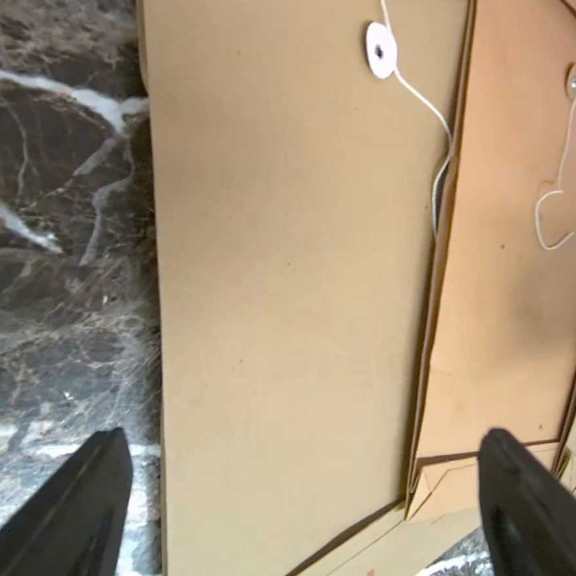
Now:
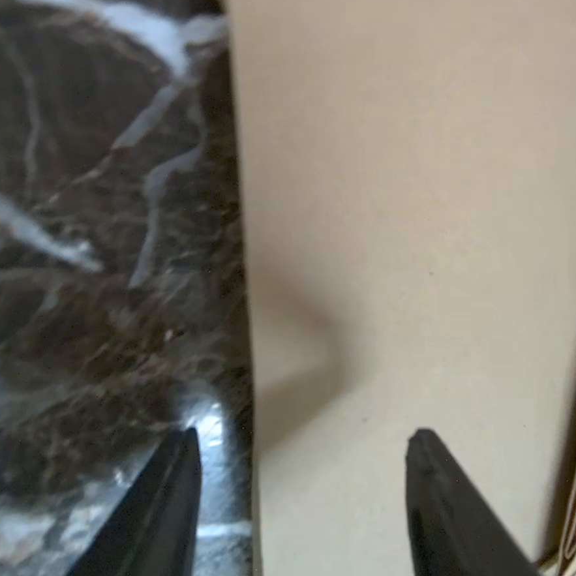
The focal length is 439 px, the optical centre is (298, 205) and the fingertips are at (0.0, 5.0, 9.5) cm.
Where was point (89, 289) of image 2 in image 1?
[52, 264]
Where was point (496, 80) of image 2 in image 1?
[328, 138]
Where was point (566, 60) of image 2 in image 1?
[379, 128]
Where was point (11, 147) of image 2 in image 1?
[9, 171]
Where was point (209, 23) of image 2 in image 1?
[138, 102]
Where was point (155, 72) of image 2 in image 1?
[103, 129]
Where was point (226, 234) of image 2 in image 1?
[146, 233]
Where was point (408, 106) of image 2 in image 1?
[268, 153]
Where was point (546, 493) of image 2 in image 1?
[395, 445]
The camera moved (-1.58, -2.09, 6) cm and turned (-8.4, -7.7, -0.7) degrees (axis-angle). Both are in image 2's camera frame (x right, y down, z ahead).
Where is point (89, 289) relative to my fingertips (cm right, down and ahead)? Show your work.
Same point in image 1: (52, 264)
Lens distortion: small
With the camera's turn undone = (52, 264) rotated by (8.4, 7.7, 0.7) degrees = (126, 195)
Shift in y = 195 − 289 = -94 px
Pixels from centre = 195 − 205 = -10 px
Depth = (focal length × move down − pixels from centre × move ahead) / shift = (439 × (-2.09) − (-10) × 6) / (-94) = (-917.51 − (-60)) / (-94) = -857.51 / (-94) = 9.1 cm
Right of the camera ≈ -4.4 cm
Down from the camera ≈ 1.6 cm
Offset = (right, down, depth) − fingertips = (-4.4, 1.6, 9.1) − (0.0, 5.0, 9.5) = (-4.4, -3.4, -0.4) cm
Is that point where the fingertips would close? no
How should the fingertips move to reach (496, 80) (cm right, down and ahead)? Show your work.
Same point in image 1: (328, 138)
Lens distortion: small
With the camera's turn undone = (328, 138) rotated by (8.4, 7.7, 0.7) degrees = (392, 69)
Shift in x = 392 − 496 = -104 px
Pixels from centre = 392 − 298 = 94 px
Depth = (focal length × move right − pixels from centre × move ahead) / shift = (439 × (-1.58) − 94 × 6) / (-104) = (-693.62 − 564) / (-104) = -1257.62 / (-104) = 12.1 cm
Right of the camera ≈ 5.5 cm
Down from the camera ≈ -3.2 cm
Offset = (right, down, depth) − fingertips = (5.5, -3.2, 12.1) − (0.0, 5.0, 9.5) = (5.5, -8.2, 2.6) cm
Is that point where the fingertips would close? no
